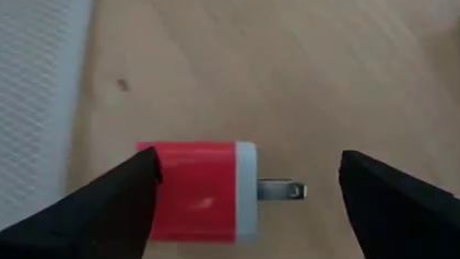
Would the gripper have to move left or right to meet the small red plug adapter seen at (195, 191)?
left

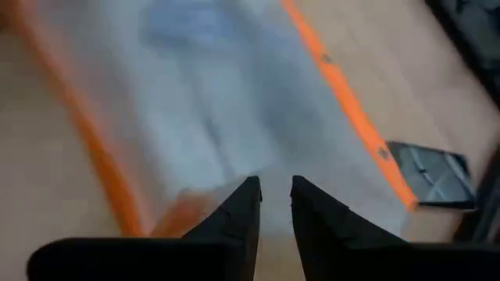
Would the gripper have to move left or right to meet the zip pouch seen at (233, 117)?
left

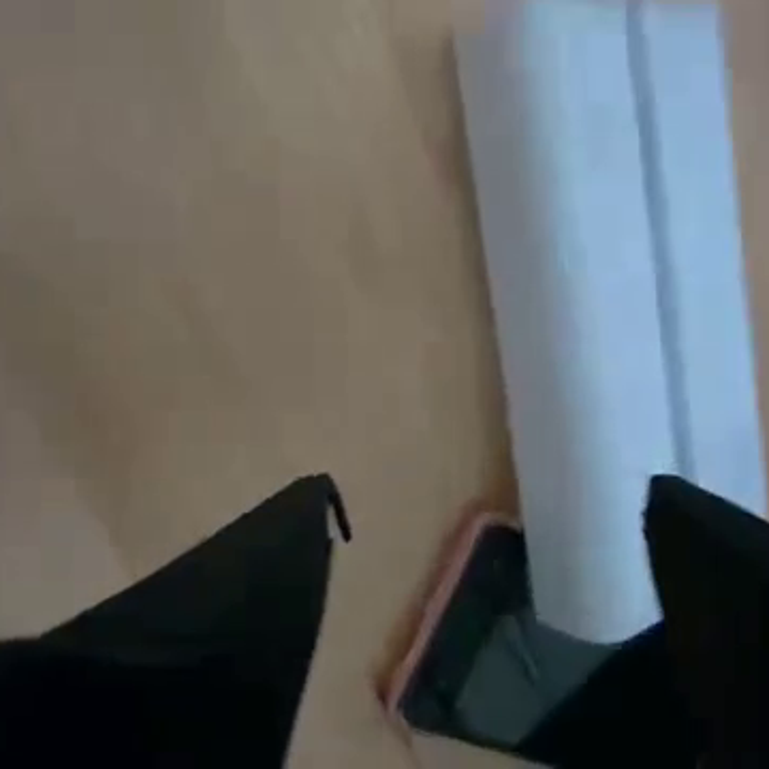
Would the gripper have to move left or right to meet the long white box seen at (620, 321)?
right

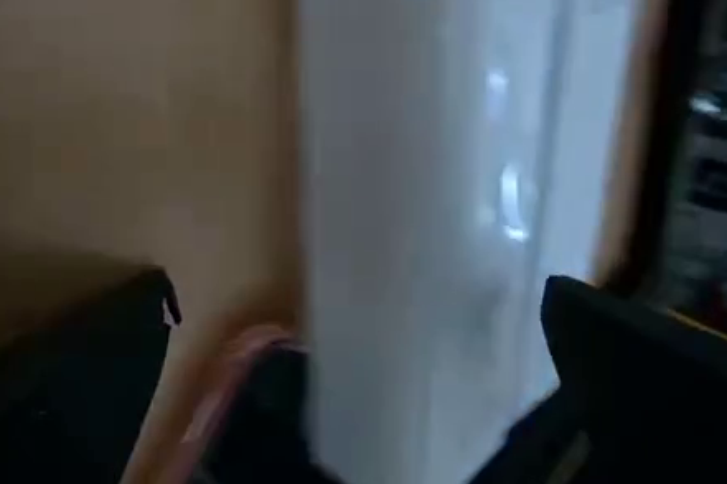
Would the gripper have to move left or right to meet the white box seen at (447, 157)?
right

